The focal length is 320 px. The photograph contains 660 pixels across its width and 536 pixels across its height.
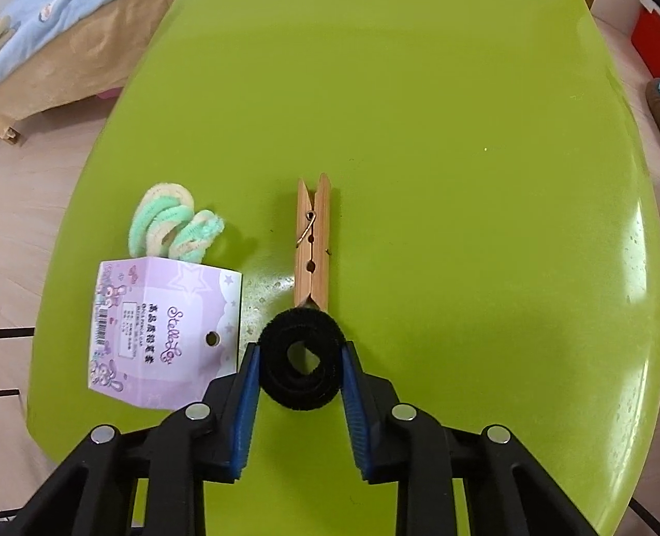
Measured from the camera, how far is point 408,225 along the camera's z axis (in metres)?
0.141

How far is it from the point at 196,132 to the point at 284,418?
16.5 centimetres

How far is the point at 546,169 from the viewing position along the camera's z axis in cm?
14.0

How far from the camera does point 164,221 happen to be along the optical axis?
12.3 cm

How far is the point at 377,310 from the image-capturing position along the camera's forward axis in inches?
5.27

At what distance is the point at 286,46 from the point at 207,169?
10.6cm

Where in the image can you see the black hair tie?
[302, 359]

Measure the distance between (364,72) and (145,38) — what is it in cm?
54.6

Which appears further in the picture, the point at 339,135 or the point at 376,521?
the point at 339,135

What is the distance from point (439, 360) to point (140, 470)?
4.60 inches

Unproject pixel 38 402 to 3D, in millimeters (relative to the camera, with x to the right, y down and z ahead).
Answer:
(-206, 97, 140)

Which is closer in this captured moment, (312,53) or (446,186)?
(446,186)

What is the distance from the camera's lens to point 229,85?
0.174 meters

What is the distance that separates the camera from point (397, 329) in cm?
13.1

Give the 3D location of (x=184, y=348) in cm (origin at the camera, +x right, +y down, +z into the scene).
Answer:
(-5.8, 3.3, 11.7)

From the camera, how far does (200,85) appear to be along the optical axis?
178 mm

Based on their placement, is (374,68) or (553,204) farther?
(374,68)

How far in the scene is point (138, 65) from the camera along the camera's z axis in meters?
0.202
